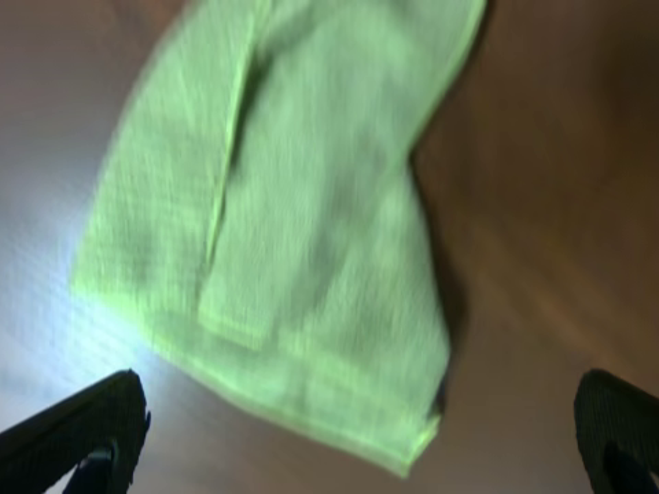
How far should the end effector advance along its axis to be level with the cloth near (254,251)?
A) 0.028m B) 0.057m C) 0.118m
C)
what sideways move puts the gripper in line with the cloth?
A) right by 0.047m B) left by 0.047m
B)
